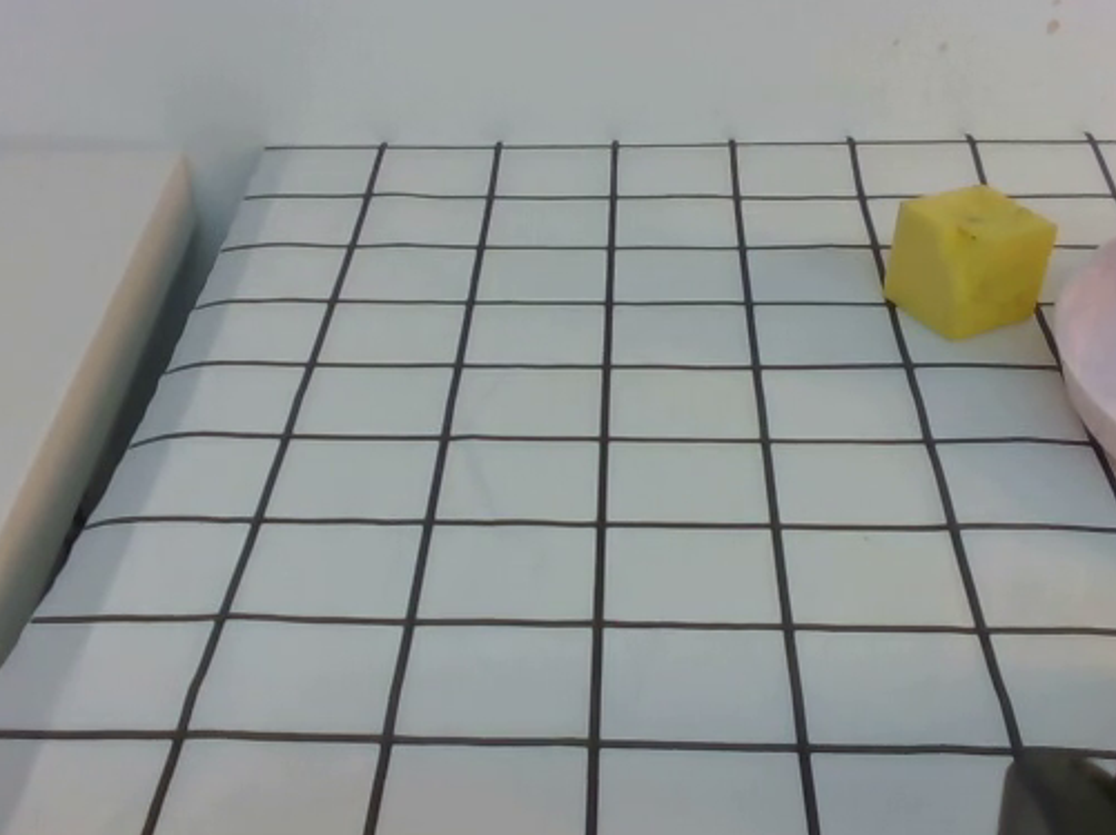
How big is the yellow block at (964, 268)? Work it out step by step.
Physical span ≈ 6.1 cm
Opposite edges: (945, 338), (988, 186)
Apparent span = √((988 - 945)² + (338 - 186)²) = 158 px
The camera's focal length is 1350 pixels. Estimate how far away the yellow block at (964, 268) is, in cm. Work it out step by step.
Depth = focal length · physical span / apparent span = 1350 · 6.1 / 158 = 52.1 cm
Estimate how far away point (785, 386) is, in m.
0.502
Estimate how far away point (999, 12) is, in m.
0.616
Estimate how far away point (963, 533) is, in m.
0.439
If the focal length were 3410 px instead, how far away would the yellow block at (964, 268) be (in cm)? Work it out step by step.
Depth = focal length · physical span / apparent span = 3410 · 6.1 / 158 = 131.7 cm
